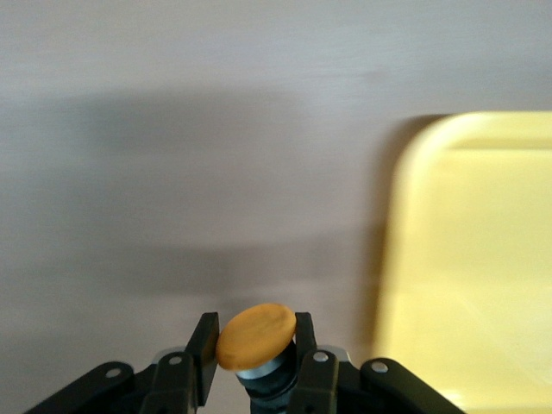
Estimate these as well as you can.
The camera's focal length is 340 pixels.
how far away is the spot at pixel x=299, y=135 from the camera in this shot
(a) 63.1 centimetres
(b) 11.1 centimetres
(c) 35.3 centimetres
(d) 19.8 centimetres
(d) 19.8 centimetres

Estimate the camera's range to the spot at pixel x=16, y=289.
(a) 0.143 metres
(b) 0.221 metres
(b) 0.221 metres

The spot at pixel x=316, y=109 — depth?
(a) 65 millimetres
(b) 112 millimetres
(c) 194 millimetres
(c) 194 millimetres

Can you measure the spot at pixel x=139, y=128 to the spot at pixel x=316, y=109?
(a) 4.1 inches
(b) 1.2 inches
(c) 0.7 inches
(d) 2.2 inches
(a) 4.1 inches

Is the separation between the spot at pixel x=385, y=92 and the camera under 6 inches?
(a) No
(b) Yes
(a) No

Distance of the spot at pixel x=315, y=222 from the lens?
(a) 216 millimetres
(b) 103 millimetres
(a) 216 millimetres

